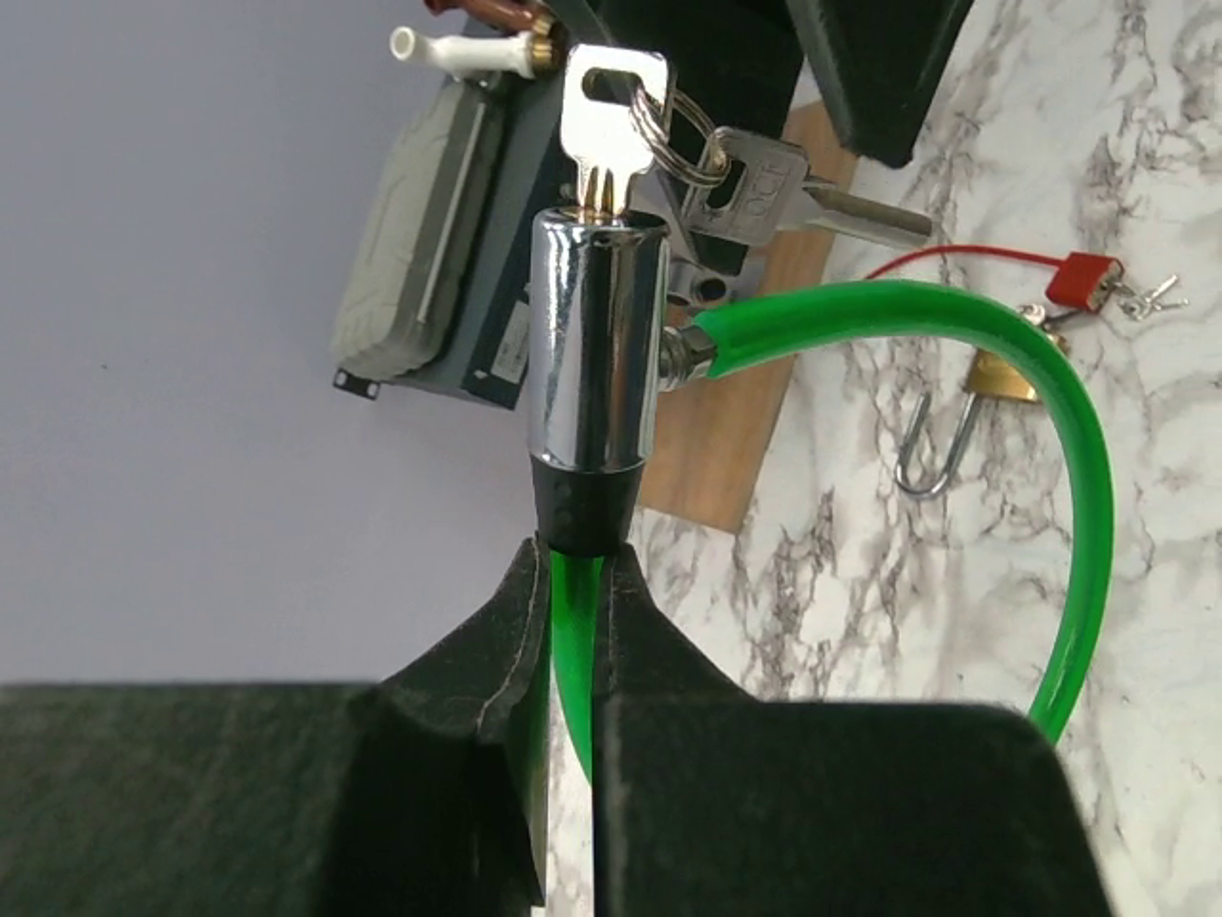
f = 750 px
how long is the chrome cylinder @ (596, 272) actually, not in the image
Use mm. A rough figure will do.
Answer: 41 millimetres.
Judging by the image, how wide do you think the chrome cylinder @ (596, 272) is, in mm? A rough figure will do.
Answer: 22 millimetres.
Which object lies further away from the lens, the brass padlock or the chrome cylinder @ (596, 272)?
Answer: The brass padlock.
